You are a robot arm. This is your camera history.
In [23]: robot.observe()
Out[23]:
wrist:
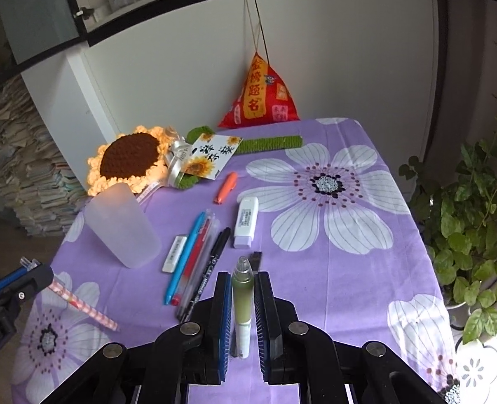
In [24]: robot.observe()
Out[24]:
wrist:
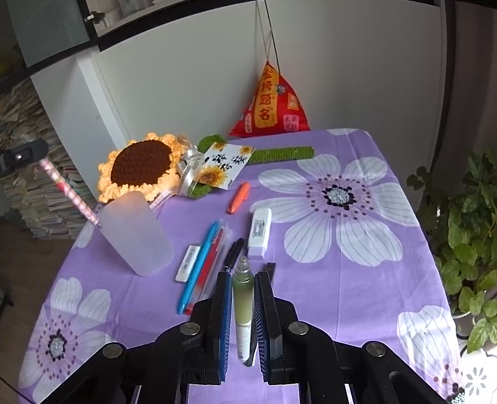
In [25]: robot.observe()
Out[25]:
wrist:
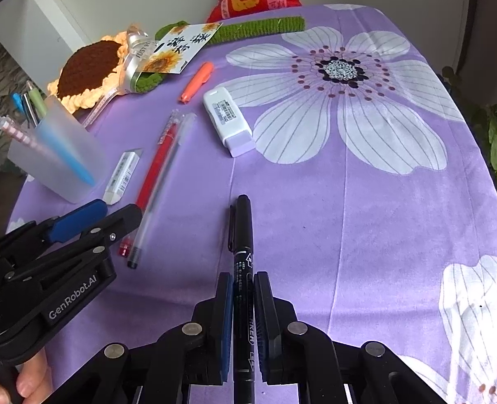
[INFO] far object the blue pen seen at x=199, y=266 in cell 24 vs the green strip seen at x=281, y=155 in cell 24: The green strip
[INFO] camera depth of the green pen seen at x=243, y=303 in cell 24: 126 millimetres
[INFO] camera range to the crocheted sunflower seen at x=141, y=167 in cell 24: 429 millimetres
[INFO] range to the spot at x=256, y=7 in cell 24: 511 millimetres
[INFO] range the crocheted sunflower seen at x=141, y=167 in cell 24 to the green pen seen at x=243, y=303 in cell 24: 377 millimetres
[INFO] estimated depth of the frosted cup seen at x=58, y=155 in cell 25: 178 millimetres
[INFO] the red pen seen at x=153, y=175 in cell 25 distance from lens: 205 millimetres
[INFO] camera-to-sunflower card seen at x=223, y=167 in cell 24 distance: 436 millimetres
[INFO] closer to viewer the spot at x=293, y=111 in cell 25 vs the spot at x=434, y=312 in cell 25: The spot at x=434, y=312 in cell 25
